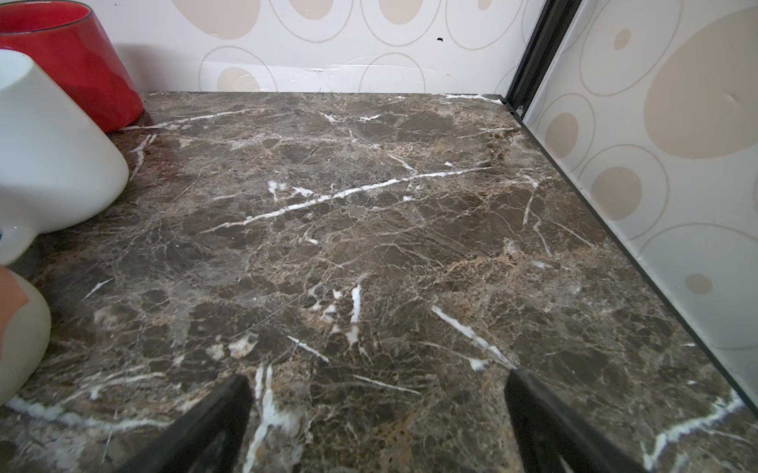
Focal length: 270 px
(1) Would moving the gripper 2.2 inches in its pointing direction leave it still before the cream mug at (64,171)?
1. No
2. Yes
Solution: 2
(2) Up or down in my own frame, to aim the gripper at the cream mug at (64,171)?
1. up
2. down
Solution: 1
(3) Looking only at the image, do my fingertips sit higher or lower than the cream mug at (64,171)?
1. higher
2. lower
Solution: 2
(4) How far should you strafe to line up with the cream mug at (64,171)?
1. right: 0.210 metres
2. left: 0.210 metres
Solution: 2
